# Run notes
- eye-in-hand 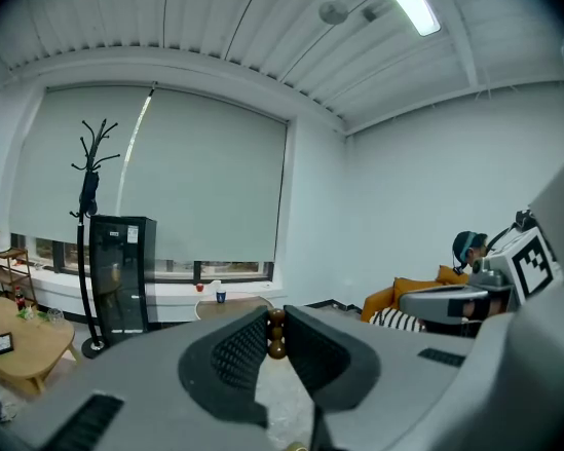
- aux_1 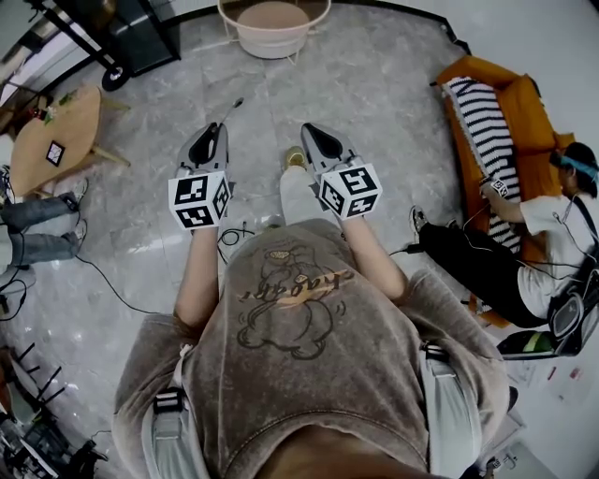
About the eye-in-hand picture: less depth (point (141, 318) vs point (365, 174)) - point (141, 318)
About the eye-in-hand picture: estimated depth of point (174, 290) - 126 centimeters
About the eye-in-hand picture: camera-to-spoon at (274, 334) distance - 10 centimeters
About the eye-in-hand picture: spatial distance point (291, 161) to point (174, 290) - 193 centimeters
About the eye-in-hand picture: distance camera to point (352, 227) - 220 centimeters
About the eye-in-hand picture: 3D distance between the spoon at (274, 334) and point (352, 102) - 266 centimeters
